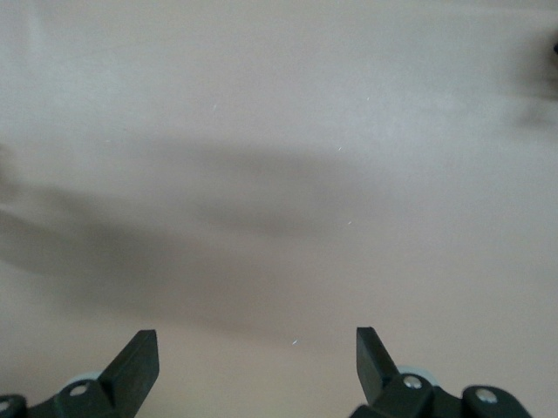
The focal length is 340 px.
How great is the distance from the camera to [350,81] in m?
0.464

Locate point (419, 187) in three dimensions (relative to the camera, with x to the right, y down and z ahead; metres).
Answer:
(0.198, -0.033, 0.481)

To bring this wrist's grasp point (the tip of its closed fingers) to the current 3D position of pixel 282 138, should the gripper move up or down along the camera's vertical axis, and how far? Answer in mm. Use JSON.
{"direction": "up", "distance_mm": 166}

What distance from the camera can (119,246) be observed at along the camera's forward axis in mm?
581

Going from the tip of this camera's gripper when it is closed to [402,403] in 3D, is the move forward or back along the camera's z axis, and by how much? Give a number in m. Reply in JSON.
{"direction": "back", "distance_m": 0.069}

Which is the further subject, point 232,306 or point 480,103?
point 232,306

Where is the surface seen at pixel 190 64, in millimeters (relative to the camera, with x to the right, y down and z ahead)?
(-133, -215, 492)

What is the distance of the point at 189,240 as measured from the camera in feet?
1.830

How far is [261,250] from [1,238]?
0.490 meters

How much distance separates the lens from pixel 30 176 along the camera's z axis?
0.576 metres

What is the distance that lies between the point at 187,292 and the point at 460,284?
43.9 cm

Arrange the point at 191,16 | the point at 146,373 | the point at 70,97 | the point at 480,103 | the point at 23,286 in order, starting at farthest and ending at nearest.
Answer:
the point at 23,286, the point at 70,97, the point at 191,16, the point at 480,103, the point at 146,373

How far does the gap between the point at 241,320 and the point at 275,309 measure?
6.4cm

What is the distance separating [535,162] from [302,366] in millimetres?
472

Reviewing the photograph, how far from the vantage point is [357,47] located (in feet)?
1.484

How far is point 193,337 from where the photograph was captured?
1.970 feet

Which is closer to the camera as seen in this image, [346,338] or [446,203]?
[446,203]

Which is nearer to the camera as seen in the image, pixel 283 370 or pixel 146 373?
pixel 146 373

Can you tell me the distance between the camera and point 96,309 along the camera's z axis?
2.033 feet

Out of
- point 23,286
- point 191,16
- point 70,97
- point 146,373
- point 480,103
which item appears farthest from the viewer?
point 23,286

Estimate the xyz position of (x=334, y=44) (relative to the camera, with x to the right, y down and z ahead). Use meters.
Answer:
(0.072, -0.225, 0.456)

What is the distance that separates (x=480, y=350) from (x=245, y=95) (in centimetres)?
53.3

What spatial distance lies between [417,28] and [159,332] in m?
0.632

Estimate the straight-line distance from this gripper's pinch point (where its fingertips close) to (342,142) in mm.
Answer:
370

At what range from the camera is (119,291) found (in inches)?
23.72

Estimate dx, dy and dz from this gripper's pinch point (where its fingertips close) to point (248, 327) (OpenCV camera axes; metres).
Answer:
(-0.045, 0.142, 0.414)

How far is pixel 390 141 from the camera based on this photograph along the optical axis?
1.554 feet
